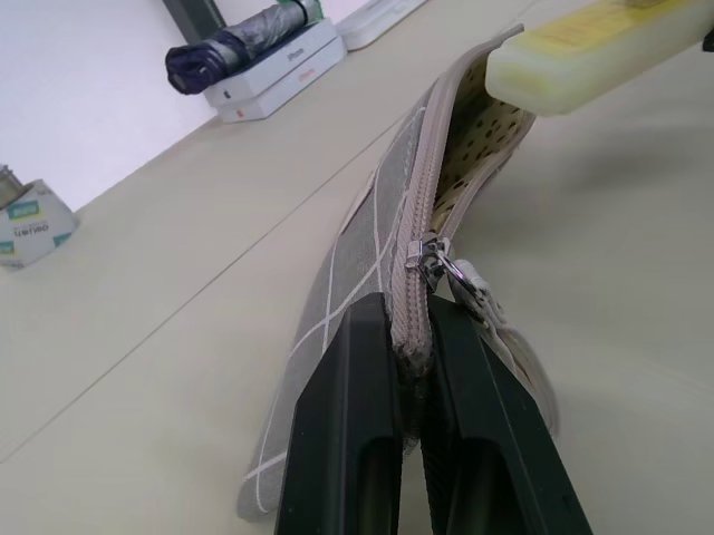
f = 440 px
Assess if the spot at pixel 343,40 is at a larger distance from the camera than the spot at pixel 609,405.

Yep.

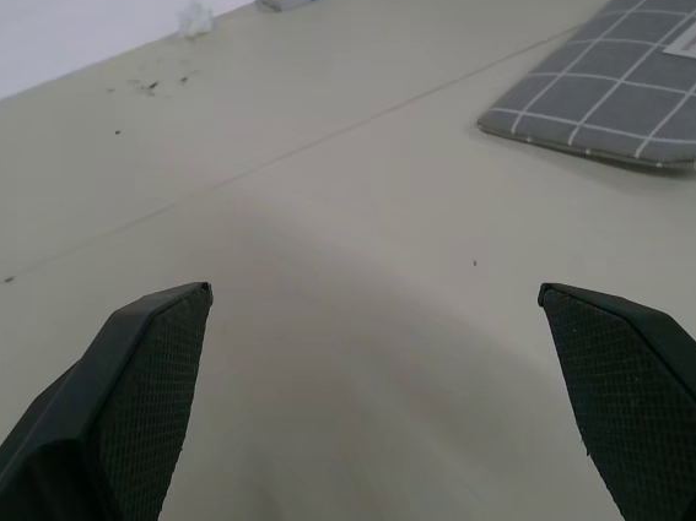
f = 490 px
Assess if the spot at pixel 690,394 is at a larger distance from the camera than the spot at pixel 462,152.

Nope.

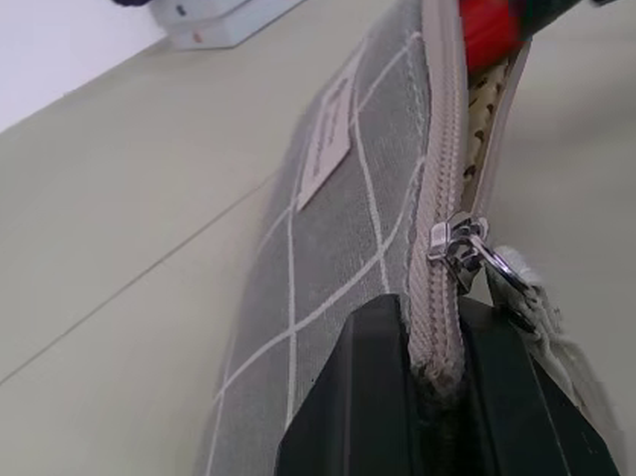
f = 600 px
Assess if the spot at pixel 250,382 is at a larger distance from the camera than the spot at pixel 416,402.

Yep.

